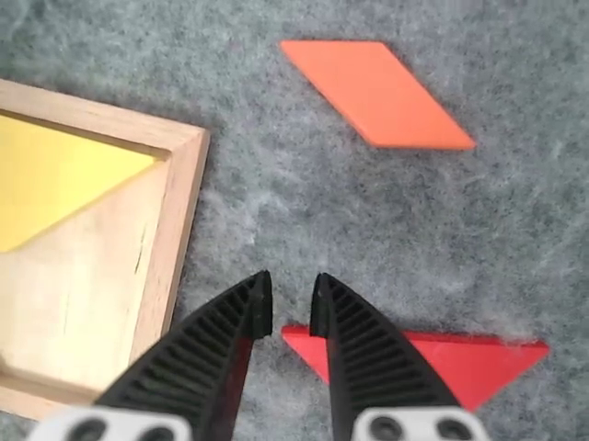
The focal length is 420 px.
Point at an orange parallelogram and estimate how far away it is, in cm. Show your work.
Pixel: (378, 92)
Edge pixels: (348, 122), (406, 67)
Size in pixels = √((406 - 348)² + (122 - 67)²) = 80 px
Actual size ≈ 2.6 cm
Depth = focal length × actual size / size in pixels = 420 × 2.6 / 80 = 13.7 cm
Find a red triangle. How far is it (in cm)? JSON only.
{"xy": [460, 363], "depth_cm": 15.0}
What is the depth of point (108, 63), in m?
0.156
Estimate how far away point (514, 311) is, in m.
0.153
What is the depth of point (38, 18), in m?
0.156
